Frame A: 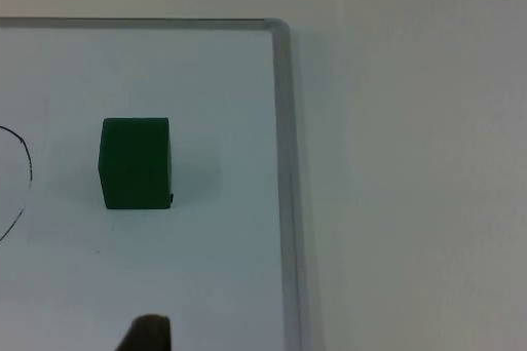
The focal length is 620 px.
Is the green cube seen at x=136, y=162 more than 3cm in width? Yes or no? yes
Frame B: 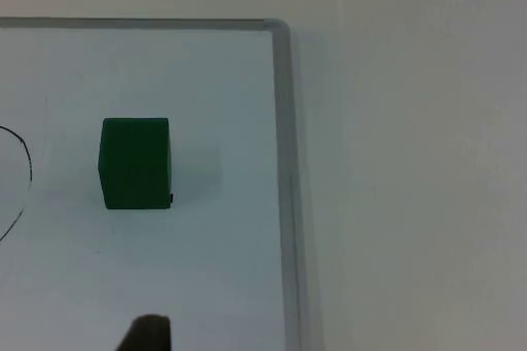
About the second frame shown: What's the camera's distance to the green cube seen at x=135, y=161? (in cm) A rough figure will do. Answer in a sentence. The green cube seen at x=135, y=161 sits 43cm from the camera.
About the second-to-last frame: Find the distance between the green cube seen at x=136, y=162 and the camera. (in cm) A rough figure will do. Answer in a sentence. The green cube seen at x=136, y=162 sits 43cm from the camera.
